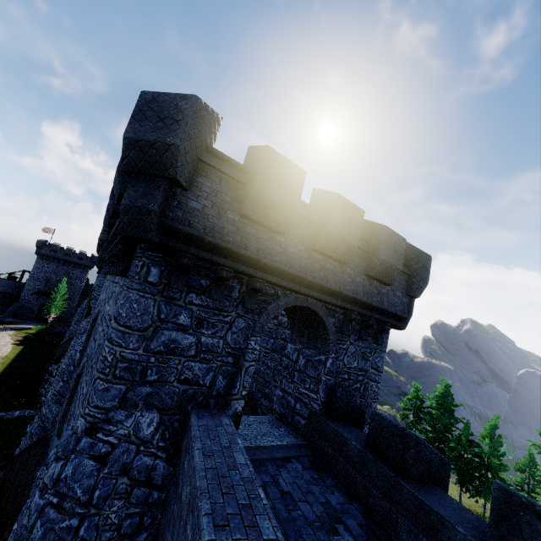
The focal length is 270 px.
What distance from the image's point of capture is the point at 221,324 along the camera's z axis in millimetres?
6969

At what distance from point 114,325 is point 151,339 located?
32.8 inches

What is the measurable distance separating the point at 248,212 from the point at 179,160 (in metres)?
1.89

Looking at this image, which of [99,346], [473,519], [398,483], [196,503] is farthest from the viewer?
[99,346]

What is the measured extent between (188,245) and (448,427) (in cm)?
4518

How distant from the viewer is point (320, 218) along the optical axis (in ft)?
26.8

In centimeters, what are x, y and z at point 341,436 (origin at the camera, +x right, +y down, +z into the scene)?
(190, 448, 730)

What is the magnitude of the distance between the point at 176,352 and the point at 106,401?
63.6 inches

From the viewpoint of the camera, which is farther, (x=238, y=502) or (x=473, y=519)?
(x=473, y=519)

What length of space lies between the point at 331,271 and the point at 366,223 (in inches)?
110

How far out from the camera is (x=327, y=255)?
26.7ft

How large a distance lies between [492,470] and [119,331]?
4057cm

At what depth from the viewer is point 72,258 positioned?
62.2m

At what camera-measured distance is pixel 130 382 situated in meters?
5.80

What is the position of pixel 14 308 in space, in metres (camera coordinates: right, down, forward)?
(-53.59, 7.88, 56.69)

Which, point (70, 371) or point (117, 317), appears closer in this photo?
point (117, 317)

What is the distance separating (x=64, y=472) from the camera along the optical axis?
500 centimetres

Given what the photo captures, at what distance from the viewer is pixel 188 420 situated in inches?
242

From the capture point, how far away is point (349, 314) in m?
9.30

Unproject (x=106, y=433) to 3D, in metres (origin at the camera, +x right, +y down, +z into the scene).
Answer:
(-3.29, 3.25, 5.41)

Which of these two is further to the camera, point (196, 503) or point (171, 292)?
point (171, 292)

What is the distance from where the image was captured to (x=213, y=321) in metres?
6.84

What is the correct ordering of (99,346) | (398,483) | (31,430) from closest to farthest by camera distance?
1. (398,483)
2. (99,346)
3. (31,430)
